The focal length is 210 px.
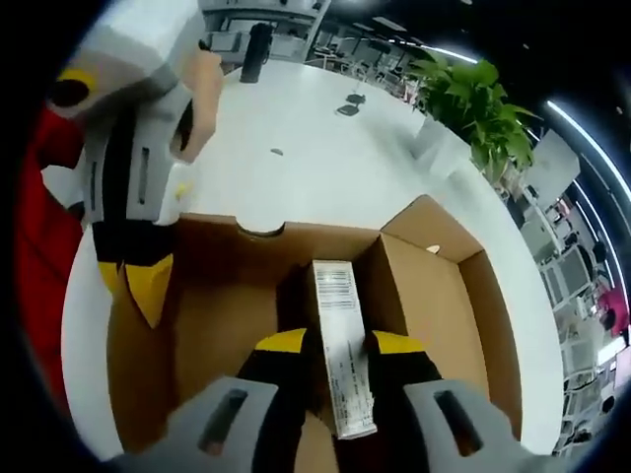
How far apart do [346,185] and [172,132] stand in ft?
0.876

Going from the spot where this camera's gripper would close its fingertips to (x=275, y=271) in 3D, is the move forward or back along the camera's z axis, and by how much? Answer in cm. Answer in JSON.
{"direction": "forward", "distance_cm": 2.6}

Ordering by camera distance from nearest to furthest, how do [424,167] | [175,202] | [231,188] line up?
[175,202] < [231,188] < [424,167]

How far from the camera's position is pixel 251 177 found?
253mm

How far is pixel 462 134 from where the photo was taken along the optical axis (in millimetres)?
359

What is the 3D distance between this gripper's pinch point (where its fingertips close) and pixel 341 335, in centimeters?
1.6

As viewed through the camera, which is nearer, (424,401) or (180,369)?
(424,401)

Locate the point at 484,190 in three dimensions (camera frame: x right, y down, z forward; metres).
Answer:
(0.618, -0.203, 0.661)

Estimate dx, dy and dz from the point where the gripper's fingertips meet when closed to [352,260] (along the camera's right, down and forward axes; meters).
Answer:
(0.003, -0.041, 0.023)

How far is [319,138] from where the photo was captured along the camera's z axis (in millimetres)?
374

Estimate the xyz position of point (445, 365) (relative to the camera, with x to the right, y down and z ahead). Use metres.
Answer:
(0.078, 0.086, 0.108)

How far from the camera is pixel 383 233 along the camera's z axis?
138 millimetres

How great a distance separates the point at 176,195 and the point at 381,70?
5.627m

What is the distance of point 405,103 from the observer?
3.859ft

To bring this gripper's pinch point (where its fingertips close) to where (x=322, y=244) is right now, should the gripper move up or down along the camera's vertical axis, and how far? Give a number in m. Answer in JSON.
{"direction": "up", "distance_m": 0.053}

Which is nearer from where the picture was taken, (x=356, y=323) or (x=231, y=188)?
(x=356, y=323)

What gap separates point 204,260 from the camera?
0.424 ft

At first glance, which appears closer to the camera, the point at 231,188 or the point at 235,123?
the point at 231,188

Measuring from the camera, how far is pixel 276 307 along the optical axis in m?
0.170

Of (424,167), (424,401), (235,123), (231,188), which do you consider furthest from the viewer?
(424,167)

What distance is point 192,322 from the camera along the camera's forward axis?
133mm

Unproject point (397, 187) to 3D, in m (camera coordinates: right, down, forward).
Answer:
(0.122, -0.098, 0.365)

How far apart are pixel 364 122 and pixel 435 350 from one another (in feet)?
1.938

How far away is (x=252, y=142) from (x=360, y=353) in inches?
13.15

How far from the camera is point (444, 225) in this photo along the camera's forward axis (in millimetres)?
146

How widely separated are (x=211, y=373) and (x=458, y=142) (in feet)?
1.903

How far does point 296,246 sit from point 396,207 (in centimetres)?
24.0
